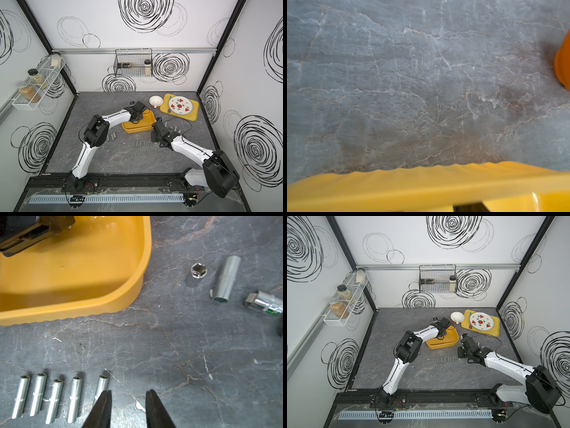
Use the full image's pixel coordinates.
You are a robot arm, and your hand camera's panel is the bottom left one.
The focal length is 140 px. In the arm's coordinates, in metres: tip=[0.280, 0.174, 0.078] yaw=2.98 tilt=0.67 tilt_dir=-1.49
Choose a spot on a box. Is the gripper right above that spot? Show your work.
Box: at (79, 264)
Going straight down, the gripper lands at: (139, 376)
Offset right in the image: about -0.085 m
Offset up in the image: about 0.141 m
Image right, in the arm's axes = (cos(yaw), sin(yaw)) = (cos(2.98), sin(2.98)) = (-0.987, 0.161)
Image up, in the arm's axes = (-sin(yaw), cos(yaw)) = (-0.161, -0.987)
Move = offset right * image right + offset up * image up = -0.085 * (-0.987, 0.161) + 0.141 * (-0.161, -0.987) = (0.061, -0.153) m
Goal = tip + move = (0.280, 0.174) + (0.061, -0.153) = (0.341, 0.021) m
Distance to move = sqrt(0.061^2 + (-0.153)^2) = 0.165 m
Lined up (within 0.02 m)? 0.165 >= 0.02, so no
